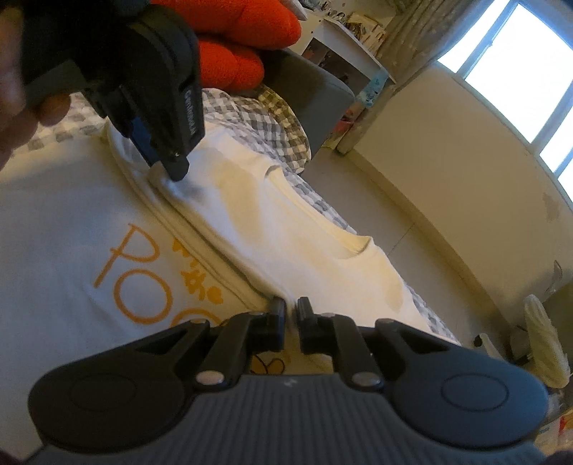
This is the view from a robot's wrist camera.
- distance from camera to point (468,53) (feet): 4.2
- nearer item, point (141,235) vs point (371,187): point (141,235)
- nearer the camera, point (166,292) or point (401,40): point (166,292)
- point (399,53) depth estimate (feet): 4.8
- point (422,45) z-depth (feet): 4.4
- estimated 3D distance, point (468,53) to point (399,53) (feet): 1.9
